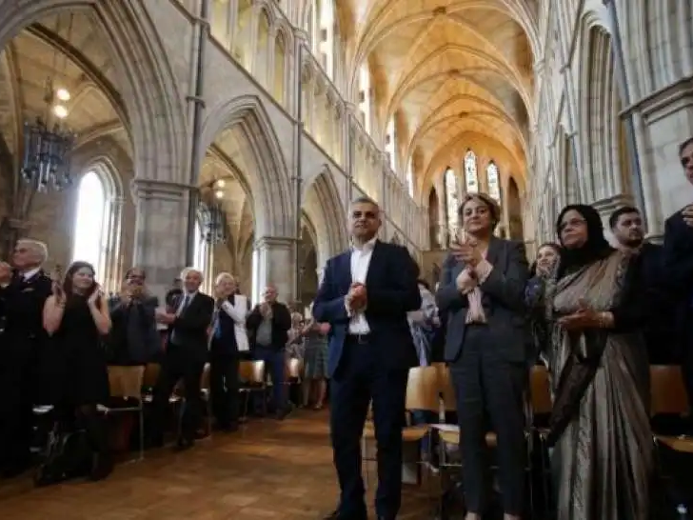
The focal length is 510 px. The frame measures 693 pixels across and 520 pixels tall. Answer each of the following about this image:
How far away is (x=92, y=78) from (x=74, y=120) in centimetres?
339

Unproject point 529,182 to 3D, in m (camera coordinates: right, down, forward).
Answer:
(9.25, -3.92, 25.87)

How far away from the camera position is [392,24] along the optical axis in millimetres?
19949

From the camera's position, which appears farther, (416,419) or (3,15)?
(3,15)

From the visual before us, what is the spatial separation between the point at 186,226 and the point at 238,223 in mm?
10754

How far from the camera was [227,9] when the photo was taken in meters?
10.7

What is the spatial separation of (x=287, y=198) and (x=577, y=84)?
678 cm

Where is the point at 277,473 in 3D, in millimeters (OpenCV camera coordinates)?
(-520, 1608, 3860)

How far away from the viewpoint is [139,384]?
432 cm

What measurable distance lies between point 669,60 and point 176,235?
7.12 meters

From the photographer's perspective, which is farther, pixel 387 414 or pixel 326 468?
pixel 326 468

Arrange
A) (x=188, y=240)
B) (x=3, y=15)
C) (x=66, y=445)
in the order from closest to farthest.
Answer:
(x=66, y=445), (x=3, y=15), (x=188, y=240)

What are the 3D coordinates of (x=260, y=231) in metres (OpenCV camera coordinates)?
(-2.09, -0.68, 12.45)

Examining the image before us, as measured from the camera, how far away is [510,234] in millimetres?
29935

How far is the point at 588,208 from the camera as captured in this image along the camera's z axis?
2449 mm

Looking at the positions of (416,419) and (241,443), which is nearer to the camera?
(416,419)

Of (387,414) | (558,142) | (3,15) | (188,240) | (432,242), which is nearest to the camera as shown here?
(387,414)

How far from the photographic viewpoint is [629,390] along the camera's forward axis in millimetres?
2150

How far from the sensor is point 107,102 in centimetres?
1309

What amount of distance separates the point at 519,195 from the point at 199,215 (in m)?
20.4

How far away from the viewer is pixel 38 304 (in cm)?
385

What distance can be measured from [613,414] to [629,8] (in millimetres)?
5881

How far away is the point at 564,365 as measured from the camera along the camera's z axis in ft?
7.68
